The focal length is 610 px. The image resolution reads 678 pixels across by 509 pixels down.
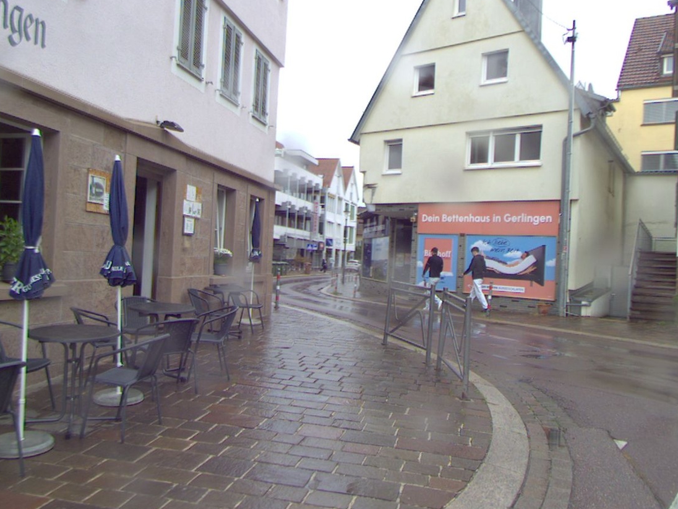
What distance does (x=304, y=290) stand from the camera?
199 ft

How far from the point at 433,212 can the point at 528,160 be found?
3462mm

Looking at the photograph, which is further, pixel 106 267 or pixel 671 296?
pixel 671 296

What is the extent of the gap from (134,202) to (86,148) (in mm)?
2362

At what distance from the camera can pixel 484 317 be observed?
16.2m

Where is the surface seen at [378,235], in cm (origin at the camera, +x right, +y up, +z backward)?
(167, 78, -2611)

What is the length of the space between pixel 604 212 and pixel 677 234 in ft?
23.5

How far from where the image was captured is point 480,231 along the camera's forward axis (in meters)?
19.6

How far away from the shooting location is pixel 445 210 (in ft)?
66.8

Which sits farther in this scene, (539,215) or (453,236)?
(453,236)

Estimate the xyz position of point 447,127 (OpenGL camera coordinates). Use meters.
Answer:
(3.55, 4.03, -20.21)

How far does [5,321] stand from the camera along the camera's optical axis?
536 centimetres

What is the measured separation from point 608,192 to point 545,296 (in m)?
8.98

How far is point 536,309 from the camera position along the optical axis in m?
17.9

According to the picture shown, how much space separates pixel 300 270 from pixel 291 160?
60.9 ft

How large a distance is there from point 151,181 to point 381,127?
47.1ft

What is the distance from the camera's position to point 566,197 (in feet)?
58.6

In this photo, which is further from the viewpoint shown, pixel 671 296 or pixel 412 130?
pixel 412 130

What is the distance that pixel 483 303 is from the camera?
16.6 m

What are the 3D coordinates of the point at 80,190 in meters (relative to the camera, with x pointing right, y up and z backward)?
(-2.77, 0.66, -6.38)

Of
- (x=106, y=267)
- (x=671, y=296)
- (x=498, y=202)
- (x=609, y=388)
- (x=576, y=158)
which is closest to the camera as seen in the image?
(x=106, y=267)

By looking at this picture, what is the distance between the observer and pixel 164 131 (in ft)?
27.1

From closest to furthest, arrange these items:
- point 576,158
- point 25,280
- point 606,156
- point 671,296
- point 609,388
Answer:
point 25,280
point 671,296
point 576,158
point 609,388
point 606,156
